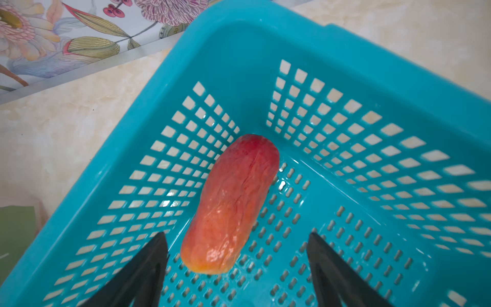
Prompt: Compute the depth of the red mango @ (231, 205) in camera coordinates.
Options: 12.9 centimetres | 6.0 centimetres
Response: 12.9 centimetres

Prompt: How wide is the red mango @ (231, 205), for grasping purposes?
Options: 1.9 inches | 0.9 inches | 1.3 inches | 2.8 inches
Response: 1.9 inches

